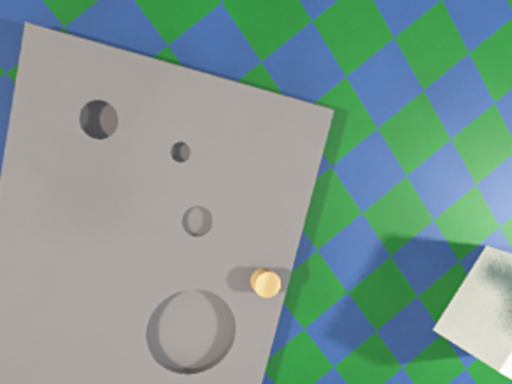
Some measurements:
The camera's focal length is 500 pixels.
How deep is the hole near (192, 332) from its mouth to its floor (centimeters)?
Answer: 0.7
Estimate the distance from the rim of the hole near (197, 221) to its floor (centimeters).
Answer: 0.3
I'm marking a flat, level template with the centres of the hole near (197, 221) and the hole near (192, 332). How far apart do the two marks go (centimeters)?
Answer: 6.4
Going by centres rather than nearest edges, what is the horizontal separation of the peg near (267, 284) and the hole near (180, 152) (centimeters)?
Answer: 8.5
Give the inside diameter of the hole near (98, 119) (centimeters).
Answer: 1.9
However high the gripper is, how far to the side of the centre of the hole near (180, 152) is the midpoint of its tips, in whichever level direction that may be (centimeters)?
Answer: 6.3
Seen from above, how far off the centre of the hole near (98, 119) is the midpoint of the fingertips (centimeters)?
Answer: 7.6
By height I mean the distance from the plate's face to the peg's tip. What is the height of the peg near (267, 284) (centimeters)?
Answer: 0.9
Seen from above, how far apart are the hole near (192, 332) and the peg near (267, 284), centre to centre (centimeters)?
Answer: 5.0
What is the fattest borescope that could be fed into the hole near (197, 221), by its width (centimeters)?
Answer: 1.7
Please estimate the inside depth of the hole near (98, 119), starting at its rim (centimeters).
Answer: 0.9
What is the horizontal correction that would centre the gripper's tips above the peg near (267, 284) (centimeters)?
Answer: 7.1
